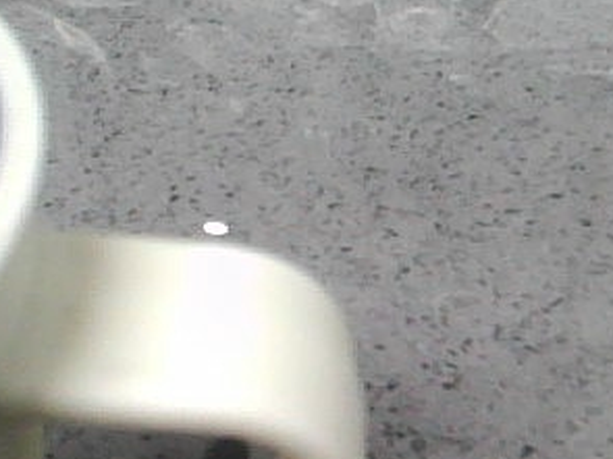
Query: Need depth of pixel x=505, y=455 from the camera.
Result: 172mm, roughly.
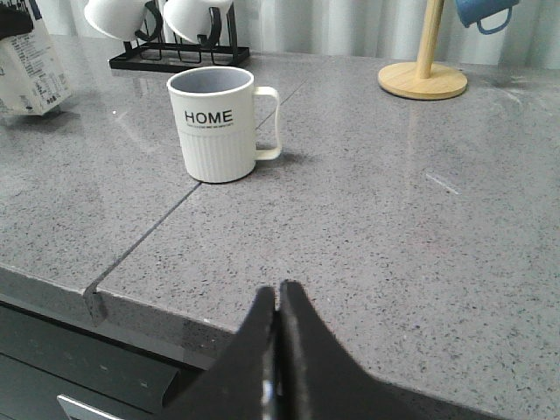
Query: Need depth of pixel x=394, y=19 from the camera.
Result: 763mm, roughly.
